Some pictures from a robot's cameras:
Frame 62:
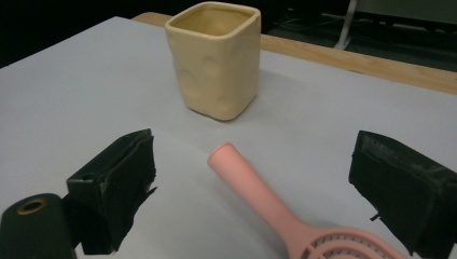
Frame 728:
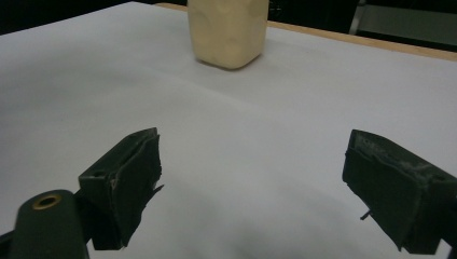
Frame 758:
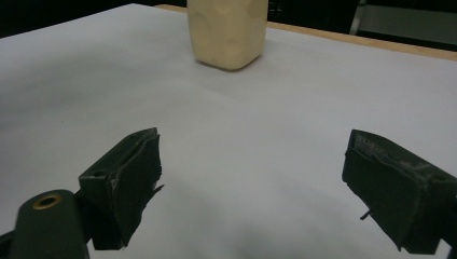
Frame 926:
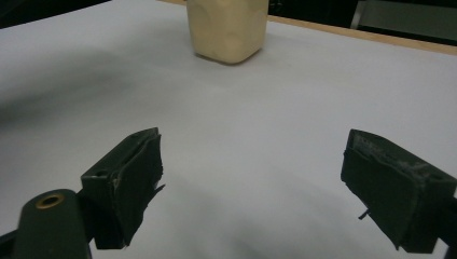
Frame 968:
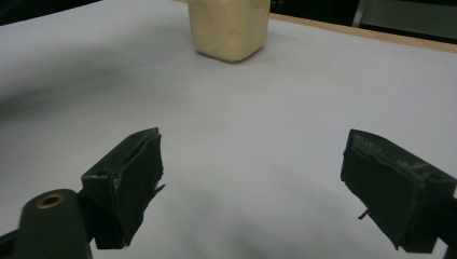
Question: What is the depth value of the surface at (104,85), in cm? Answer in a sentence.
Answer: The surface at (104,85) sits 26.7 centimetres from the camera.

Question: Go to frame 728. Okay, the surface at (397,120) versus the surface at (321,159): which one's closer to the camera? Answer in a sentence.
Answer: Depth-wise, of the surface at (397,120) and the surface at (321,159), the nearer is the surface at (321,159).

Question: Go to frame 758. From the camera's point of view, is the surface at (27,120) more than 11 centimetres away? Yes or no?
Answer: Yes

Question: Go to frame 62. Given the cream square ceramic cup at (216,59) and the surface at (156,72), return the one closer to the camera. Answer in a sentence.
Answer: Measured from the camera, the closer of the cream square ceramic cup at (216,59) and the surface at (156,72) is the cream square ceramic cup at (216,59).

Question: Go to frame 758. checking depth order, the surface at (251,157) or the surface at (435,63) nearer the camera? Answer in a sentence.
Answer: Between the surface at (251,157) and the surface at (435,63), the one more in the foreground is the surface at (251,157).

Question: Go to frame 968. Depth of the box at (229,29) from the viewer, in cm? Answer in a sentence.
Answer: In camera coordinates, the box at (229,29) has a depth of 26.4 centimetres.

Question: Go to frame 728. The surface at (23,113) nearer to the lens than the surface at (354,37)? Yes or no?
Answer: Yes

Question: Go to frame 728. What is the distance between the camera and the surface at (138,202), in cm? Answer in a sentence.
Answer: The distance between the lens and the surface at (138,202) is 7.7 centimetres.

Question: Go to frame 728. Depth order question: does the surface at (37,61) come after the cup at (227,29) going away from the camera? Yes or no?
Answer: Yes

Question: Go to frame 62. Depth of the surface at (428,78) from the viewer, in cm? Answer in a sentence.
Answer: The distance between the lens and the surface at (428,78) is 35.5 centimetres.

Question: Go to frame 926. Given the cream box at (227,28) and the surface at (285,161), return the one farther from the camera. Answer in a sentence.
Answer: Between the cream box at (227,28) and the surface at (285,161), the one lying at greater depth is the cream box at (227,28).

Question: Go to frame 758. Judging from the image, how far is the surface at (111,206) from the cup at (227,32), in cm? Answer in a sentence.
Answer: The actual distance between the surface at (111,206) and the cup at (227,32) is close to 24.4 centimetres.

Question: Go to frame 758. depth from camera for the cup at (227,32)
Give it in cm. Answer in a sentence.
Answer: Along the camera's viewing axis, the cup at (227,32) is 26.7 centimetres out.

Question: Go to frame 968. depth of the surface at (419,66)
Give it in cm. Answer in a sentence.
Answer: Relative to the camera, the surface at (419,66) sits at a depth of 28.2 centimetres.

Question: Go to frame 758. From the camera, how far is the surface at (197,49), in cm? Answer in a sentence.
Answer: From where the picture was taken, the surface at (197,49) is about 30.5 centimetres away.

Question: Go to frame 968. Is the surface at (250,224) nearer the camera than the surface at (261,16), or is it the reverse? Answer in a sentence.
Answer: Out of the surface at (250,224) and the surface at (261,16), closest to the camera is the surface at (250,224).

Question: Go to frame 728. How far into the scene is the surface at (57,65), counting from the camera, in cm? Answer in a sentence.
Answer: The surface at (57,65) sits 33.2 centimetres from the camera.

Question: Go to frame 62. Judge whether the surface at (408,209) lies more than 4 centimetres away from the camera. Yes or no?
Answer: Yes

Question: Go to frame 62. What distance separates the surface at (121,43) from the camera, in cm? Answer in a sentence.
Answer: The distance from the camera to the surface at (121,43) comes out to 46.2 centimetres.

